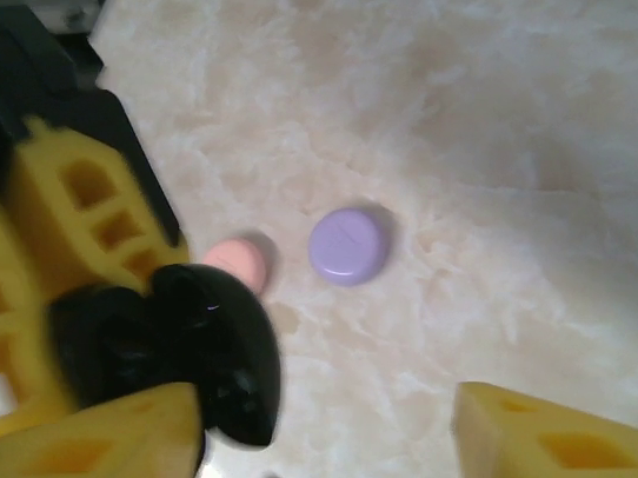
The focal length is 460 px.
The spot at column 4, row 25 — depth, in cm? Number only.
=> 8.7
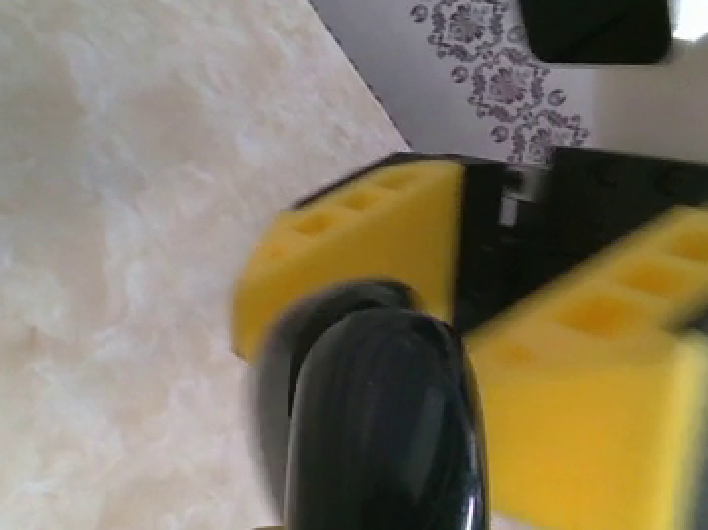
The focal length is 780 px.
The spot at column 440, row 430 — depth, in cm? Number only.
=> 7.2
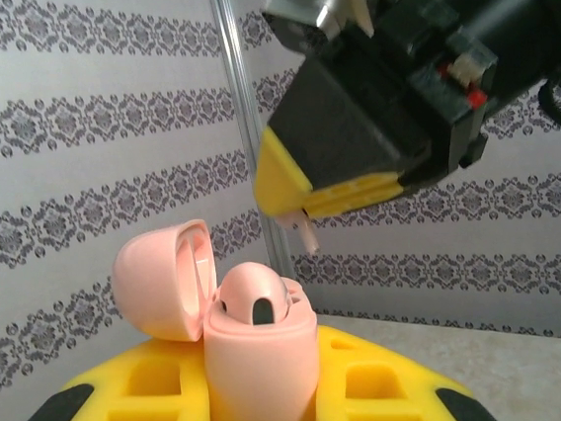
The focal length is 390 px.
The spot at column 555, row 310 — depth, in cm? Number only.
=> 65.7
